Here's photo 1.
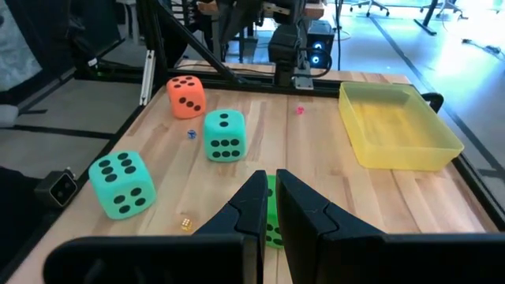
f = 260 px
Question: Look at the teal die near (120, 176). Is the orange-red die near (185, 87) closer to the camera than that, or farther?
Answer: Farther.

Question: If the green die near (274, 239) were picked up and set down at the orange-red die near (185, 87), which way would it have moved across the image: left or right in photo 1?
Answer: Left.

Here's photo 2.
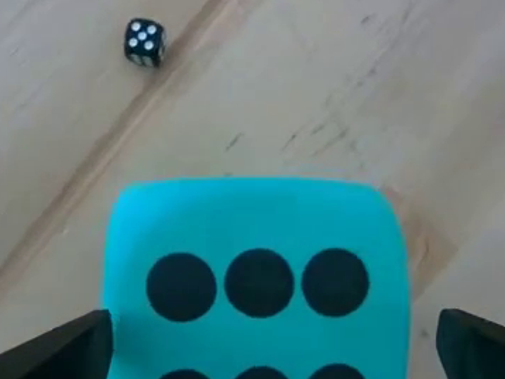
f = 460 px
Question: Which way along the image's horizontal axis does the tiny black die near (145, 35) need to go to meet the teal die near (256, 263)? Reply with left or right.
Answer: Right.

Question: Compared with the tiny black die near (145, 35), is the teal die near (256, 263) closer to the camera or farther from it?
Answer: Closer.

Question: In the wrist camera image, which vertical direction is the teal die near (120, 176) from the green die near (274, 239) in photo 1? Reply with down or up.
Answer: Up.

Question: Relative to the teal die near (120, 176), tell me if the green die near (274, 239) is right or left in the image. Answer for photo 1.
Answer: Right.

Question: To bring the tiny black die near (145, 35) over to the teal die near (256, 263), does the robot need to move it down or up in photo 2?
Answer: Down.

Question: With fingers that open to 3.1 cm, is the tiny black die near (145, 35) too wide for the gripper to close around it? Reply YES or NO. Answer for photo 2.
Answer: NO.

